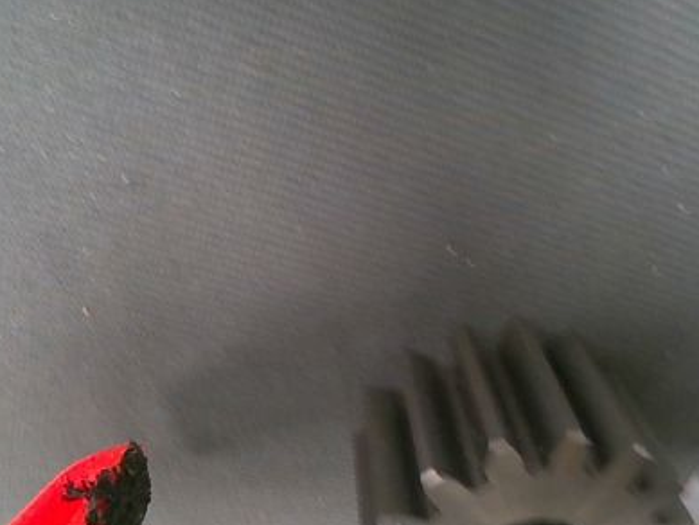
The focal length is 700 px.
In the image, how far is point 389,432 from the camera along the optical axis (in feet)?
0.301

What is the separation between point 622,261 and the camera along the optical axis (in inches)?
3.57

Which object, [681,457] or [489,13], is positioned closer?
[489,13]

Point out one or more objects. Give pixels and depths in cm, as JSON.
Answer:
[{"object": "gear", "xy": [518, 497], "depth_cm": 7.6}]

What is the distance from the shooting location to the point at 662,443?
0.106 metres

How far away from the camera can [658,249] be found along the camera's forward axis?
0.296 feet

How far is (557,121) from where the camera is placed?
81 millimetres

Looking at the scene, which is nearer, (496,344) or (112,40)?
(112,40)

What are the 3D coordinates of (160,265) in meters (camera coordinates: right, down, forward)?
(-0.023, 0.000, 0.087)

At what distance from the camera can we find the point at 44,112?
0.077 m

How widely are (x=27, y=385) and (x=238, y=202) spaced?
1.57 inches

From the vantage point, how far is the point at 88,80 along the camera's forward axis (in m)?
0.076

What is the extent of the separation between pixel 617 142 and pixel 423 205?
2.4 centimetres

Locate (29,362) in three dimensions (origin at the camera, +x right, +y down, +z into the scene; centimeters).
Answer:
(-4.2, 1.3, 9.2)

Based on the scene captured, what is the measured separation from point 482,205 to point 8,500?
0.269 ft

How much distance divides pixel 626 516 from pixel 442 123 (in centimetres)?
5.0

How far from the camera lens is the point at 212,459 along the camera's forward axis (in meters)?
0.102
